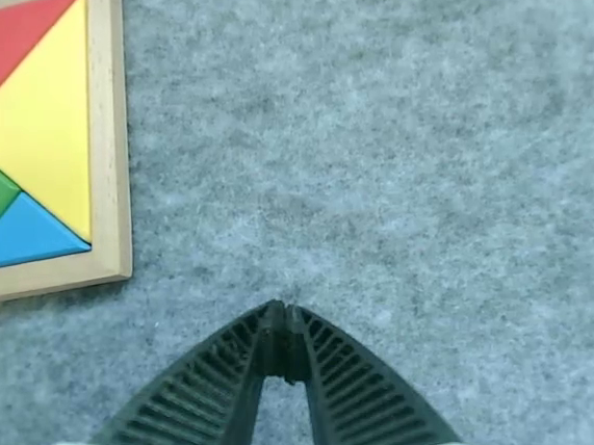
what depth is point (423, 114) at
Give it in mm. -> 152 mm
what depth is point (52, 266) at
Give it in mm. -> 154 mm
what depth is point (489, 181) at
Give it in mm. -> 143 mm
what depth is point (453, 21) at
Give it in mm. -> 158 mm
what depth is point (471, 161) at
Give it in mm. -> 146 mm
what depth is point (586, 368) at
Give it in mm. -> 127 mm
